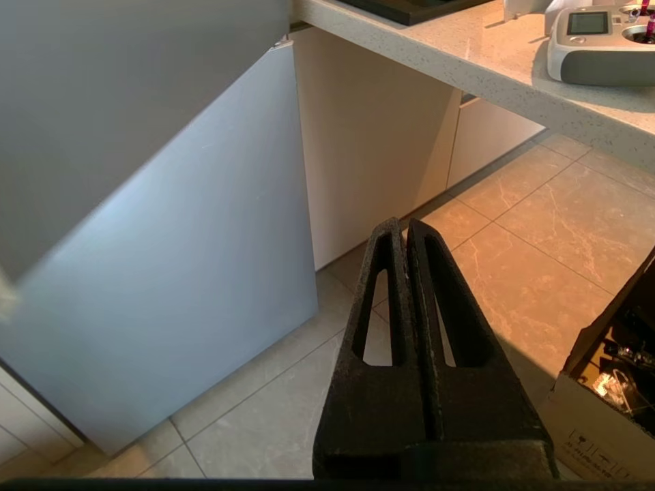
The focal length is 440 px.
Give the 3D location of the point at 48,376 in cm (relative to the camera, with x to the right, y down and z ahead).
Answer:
(-48.7, 23.0, 81.9)

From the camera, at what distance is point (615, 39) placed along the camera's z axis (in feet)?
1.519

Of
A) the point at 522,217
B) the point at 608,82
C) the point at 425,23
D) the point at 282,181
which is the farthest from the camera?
the point at 522,217

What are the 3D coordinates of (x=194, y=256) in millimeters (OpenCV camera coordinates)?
(-253, 20, 878)

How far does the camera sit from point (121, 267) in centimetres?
79.0

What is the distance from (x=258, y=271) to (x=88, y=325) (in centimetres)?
34.5

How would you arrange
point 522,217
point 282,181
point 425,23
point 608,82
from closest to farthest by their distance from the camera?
point 608,82, point 425,23, point 282,181, point 522,217

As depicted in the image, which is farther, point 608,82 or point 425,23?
point 425,23

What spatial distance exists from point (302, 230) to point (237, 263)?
17.2 centimetres

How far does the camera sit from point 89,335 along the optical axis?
0.824 m

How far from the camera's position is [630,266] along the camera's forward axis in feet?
4.450

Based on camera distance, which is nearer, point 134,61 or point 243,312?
point 134,61

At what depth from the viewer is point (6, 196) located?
0.623 metres

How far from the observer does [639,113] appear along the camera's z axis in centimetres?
44.7

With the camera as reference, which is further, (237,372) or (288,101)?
(237,372)

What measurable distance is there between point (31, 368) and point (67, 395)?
0.359 feet

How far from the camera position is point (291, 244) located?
104.4 centimetres

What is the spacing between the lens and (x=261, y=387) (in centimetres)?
116.3

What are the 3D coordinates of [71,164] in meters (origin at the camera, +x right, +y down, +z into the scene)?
(-0.355, -0.114, 0.650)

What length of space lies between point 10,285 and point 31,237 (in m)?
0.084

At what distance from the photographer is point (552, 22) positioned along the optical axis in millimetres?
566

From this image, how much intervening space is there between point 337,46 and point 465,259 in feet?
2.661

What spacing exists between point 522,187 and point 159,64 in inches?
55.52
